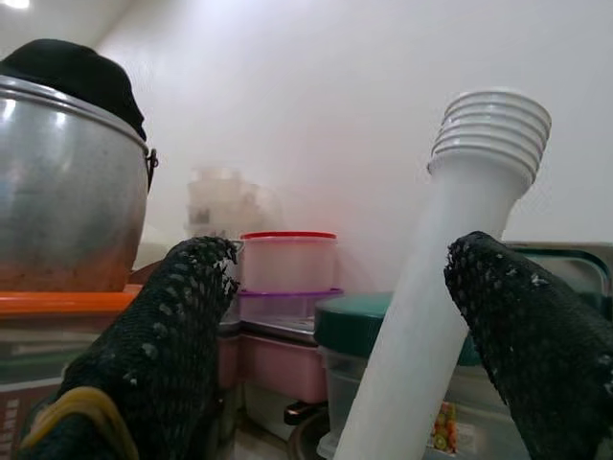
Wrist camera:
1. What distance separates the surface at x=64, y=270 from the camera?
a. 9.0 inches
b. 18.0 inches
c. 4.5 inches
b
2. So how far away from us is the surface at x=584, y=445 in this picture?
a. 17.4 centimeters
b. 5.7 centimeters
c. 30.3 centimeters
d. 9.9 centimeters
b
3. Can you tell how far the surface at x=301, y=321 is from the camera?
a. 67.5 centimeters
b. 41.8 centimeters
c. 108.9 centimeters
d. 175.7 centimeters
a
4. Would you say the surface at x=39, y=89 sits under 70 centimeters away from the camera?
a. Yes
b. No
a
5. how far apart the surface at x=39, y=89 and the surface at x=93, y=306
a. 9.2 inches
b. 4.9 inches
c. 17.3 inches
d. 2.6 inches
a
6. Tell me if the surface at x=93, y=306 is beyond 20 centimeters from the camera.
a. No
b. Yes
b
